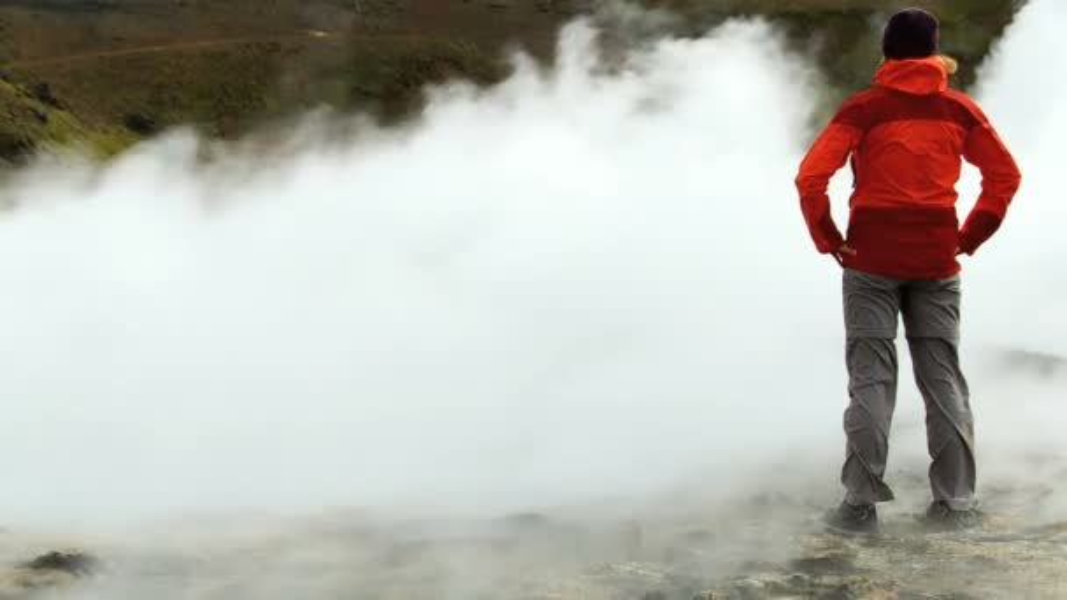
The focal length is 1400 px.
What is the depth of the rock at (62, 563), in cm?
571.9
